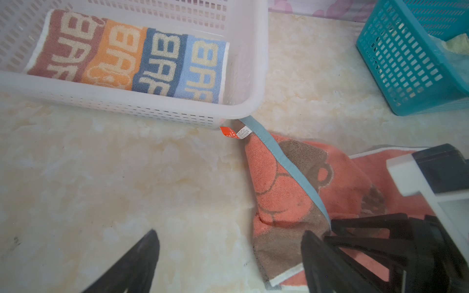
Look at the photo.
Input: If the white basket @ column 152, row 101 were knocked straight sideways toward the farther of the photo's left and right edges, which edge would it head for, left or right?
Output: right
Input: In a list sorted by increasing x-coordinate, would an object exactly at the image centre come after or before the teal basket @ column 406, row 63?
Output: before
